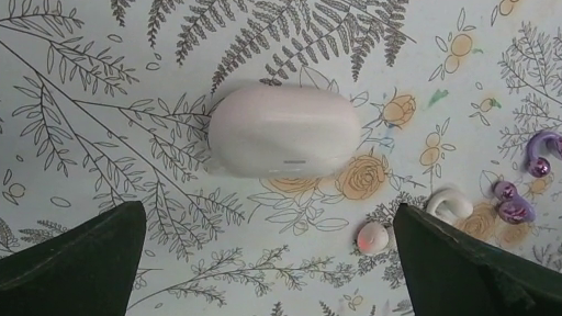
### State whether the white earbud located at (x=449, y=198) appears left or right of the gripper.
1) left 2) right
2

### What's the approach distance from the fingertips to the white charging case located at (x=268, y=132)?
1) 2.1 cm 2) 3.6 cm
2

